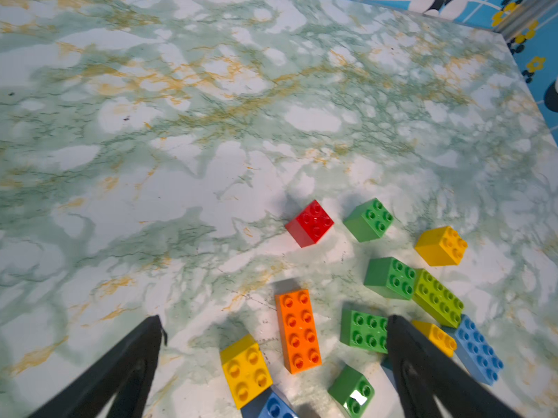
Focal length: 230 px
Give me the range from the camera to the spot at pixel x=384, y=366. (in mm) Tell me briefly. Close to 266 mm.
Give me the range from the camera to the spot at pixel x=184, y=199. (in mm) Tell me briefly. Close to 247 mm.
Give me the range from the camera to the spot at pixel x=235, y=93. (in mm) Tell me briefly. Close to 298 mm.
